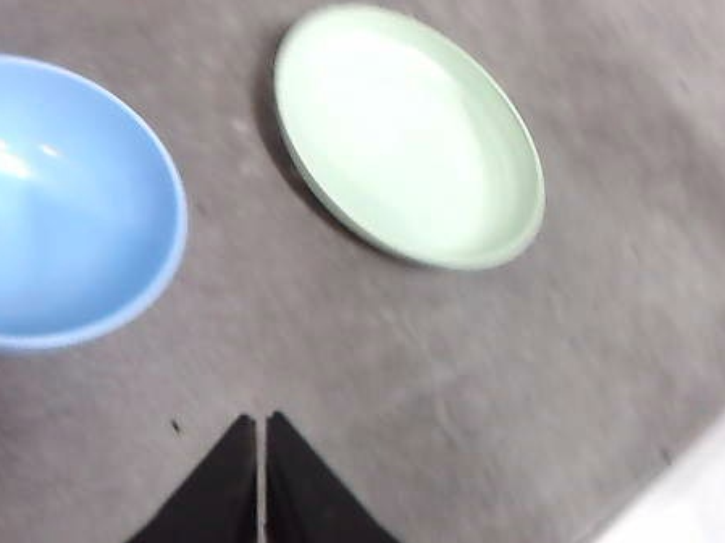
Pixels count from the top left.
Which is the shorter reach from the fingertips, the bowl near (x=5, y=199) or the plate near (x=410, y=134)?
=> The bowl.
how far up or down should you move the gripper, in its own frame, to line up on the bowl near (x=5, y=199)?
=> Down by 2.2 cm.
